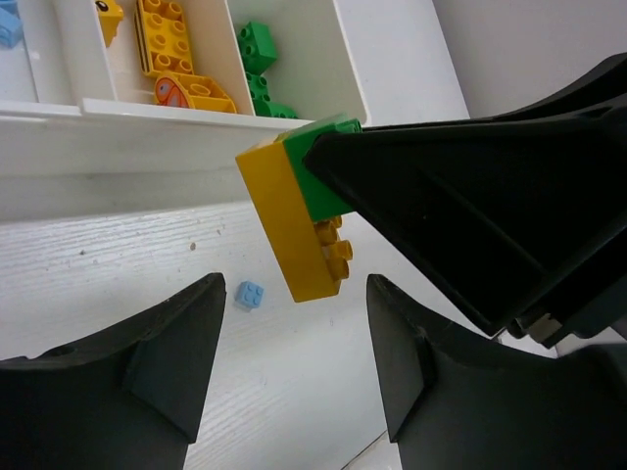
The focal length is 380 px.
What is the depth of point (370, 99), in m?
0.47
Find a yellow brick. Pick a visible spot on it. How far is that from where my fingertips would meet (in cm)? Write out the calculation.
Where the fingertips would meet: pixel (300, 282), depth ≈ 14.9 cm
Yellow brick: pixel (314, 269), depth ≈ 14.9 cm
Ahead = object depth - fingertip depth = 14.9 - 14.9 = 0.0 cm
Right of the fingertips ≈ 0.6 cm
Down from the fingertips ≈ -0.5 cm
Distance = sqrt(ahead^2 + right^2 + down^2) = sqrt(0.0^2 + 0.6^2 + (-0.5)^2) = 0.8 cm
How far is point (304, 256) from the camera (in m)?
0.15
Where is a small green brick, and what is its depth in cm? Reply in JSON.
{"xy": [258, 51], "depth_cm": 31.4}
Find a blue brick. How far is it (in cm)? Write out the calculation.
Pixel: (249, 296)
Opposite edges: (237, 290), (262, 299)
Apparent size = sqrt((262 - 237)^2 + (299 - 290)^2) = 27 px
True size ≈ 2.0 cm
Distance from the camera = focal length * true size / apparent size = 380 * 2.0 / 27 = 28.1 cm
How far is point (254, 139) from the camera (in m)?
0.24
